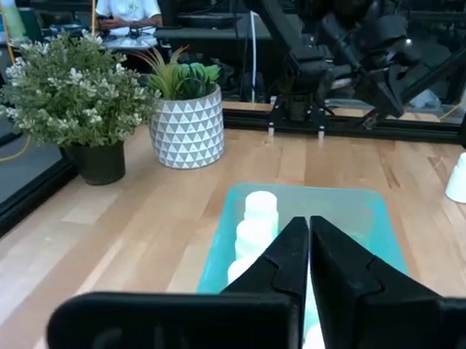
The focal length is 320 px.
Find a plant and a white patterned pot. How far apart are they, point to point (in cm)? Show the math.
Plant: pixel (75, 100), depth ≈ 40.0 cm
White patterned pot: pixel (186, 125), depth ≈ 51.6 cm
Gap across the image ≈ 11.5 cm
Depth gap = 51.6 - 40.0 = 11.6 cm
Total distance = √(gap across the image² + depth gap²) = √(11.5² + 11.6²) = 16.3 cm
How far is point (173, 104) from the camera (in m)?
0.494
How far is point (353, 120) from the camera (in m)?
0.715
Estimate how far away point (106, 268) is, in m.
0.368
